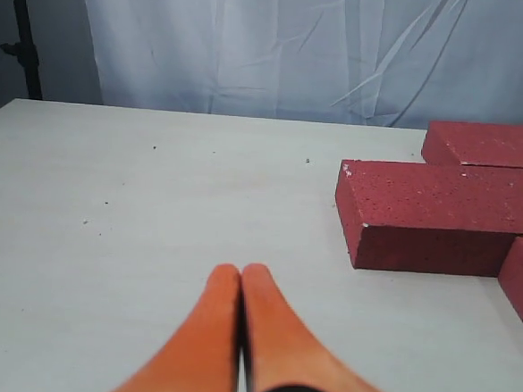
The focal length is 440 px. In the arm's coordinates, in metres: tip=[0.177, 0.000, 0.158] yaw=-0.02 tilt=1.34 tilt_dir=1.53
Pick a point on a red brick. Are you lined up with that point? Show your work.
Red brick: at (511, 271)
Where the gripper would land if lowered vertically: below the image
Gap right in the image ≈ 0.245 m
Gap up in the image ≈ 0.188 m
Image right, in the arm's axes = (cos(yaw), sin(yaw)) = (cos(-0.02), sin(-0.02)) = (1.000, -0.020)
Image up, in the arm's axes = (-sin(yaw), cos(yaw)) = (0.020, 1.000)
Move = gap right × image right + gap up × image up = 0.245 × (1.000, -0.020) + 0.188 × (0.020, 1.000) = (0.249, 0.183) m
Target = tip + move = (0.177, 0.000) + (0.249, 0.183) = (0.426, 0.183) m
Distance to move = √(0.249² + 0.183²) = 0.309 m
Lined up (within 0.02 m)? 0.309 ≥ 0.02, so no
